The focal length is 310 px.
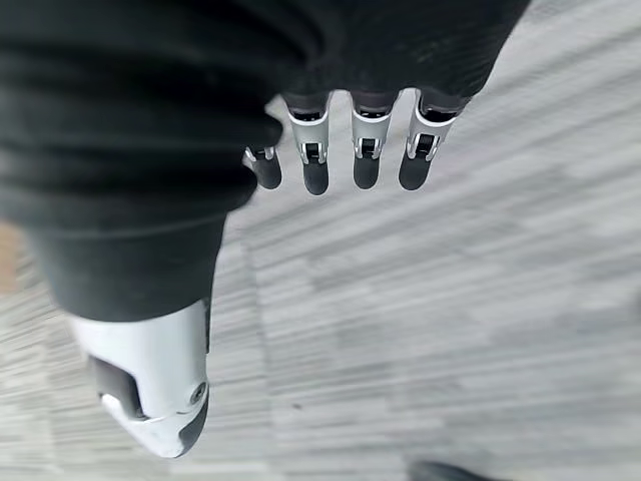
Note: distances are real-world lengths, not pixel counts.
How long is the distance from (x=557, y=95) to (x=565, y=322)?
14.24 inches

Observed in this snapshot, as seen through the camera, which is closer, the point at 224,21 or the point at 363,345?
the point at 224,21

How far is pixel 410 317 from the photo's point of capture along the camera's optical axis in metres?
0.590

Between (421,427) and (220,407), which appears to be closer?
(421,427)

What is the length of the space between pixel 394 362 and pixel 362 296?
13.6 cm

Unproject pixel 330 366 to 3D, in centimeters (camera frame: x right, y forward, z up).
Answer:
(5.3, 65.3, -22.7)

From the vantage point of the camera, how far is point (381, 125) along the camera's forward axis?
0.143 metres

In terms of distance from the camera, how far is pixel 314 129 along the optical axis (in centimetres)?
14.9

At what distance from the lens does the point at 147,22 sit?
0.036 metres

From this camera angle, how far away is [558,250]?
0.499m

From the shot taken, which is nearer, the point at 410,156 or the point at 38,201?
the point at 38,201

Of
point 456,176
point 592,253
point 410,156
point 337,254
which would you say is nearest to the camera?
point 410,156

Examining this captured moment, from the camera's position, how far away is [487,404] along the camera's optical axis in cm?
53.1

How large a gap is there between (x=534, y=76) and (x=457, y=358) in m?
0.491

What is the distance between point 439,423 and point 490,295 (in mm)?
241

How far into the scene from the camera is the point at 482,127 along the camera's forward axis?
55.9 centimetres

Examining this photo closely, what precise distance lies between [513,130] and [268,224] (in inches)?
19.77

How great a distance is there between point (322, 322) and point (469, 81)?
0.617 m

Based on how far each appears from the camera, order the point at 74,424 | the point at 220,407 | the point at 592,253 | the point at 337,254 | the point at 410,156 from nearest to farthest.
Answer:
the point at 410,156
the point at 592,253
the point at 337,254
the point at 220,407
the point at 74,424

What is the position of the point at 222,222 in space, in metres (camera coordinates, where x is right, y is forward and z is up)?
(-0.018, 0.069, 0.007)

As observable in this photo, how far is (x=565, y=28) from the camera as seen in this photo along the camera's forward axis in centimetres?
51.4

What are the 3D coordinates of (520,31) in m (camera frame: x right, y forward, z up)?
(0.371, 0.542, 0.384)

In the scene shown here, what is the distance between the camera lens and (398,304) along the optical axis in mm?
601
